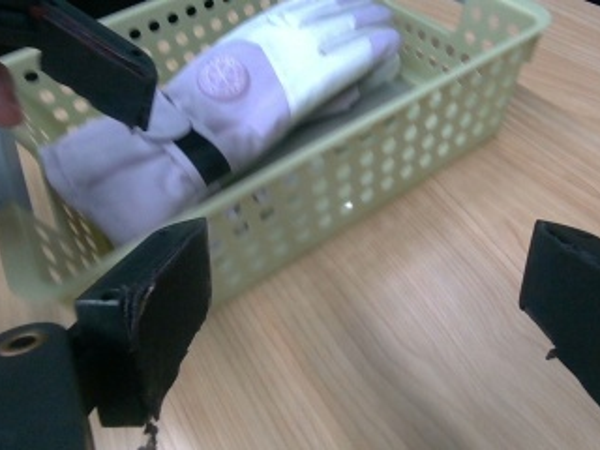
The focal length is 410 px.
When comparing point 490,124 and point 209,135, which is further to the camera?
point 490,124

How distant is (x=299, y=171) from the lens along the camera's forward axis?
0.186 m

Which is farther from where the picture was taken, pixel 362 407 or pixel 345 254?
pixel 345 254

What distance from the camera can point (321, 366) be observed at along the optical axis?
20.6 centimetres

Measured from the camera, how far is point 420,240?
239 millimetres

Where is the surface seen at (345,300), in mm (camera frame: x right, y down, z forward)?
(26, 42, 225)

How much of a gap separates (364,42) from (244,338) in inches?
7.64

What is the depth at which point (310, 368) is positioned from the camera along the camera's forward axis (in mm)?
206

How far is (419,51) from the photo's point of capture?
12.33 inches

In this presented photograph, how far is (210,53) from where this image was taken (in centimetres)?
25.7

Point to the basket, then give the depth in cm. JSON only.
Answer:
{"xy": [370, 169], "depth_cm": 21.9}

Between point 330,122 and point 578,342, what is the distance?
23.2 centimetres

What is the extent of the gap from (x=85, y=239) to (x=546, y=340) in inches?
9.85

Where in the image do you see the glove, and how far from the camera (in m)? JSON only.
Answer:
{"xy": [239, 104], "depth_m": 0.242}

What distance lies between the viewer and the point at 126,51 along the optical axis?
0.430 ft

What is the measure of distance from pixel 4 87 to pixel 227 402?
0.524 feet

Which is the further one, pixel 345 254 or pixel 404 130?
pixel 345 254

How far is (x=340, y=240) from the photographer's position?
9.75 inches

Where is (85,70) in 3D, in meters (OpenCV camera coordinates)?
(-0.069, -0.050, 0.136)
